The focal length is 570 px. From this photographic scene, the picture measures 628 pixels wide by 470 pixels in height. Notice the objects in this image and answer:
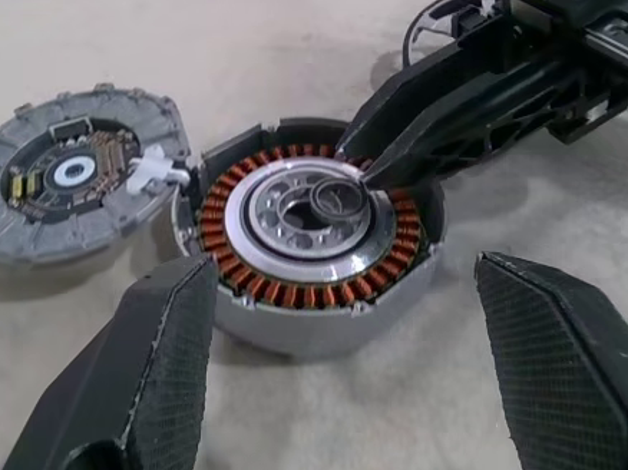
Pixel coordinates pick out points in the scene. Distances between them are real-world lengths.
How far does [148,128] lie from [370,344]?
0.393 ft

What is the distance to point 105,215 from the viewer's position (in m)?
0.191

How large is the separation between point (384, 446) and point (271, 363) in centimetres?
4.4

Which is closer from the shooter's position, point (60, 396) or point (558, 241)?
point (60, 396)

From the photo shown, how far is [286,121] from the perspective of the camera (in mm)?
224

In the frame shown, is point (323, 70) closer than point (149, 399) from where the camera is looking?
No

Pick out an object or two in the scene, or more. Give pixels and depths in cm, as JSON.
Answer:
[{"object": "lid", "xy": [55, 186], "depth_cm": 20.6}, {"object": "motor housing", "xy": [271, 323], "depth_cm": 17.0}]

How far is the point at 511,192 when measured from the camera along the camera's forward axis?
24.4cm

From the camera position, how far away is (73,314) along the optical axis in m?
0.195

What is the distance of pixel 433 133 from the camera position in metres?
0.172

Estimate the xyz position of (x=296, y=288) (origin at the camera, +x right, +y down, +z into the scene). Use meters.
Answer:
(-0.006, 0.017, 0.178)

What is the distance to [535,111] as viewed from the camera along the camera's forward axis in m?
0.175

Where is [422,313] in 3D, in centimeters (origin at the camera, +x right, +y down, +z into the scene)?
(3.8, 2.8, 20.0)

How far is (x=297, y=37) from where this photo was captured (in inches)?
12.42

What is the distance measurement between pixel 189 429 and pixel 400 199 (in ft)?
0.435

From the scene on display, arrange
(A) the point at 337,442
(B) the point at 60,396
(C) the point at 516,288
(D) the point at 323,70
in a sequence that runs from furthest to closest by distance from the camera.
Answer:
(D) the point at 323,70 → (A) the point at 337,442 → (C) the point at 516,288 → (B) the point at 60,396

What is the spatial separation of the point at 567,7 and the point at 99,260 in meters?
0.179

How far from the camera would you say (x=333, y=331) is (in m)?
0.171
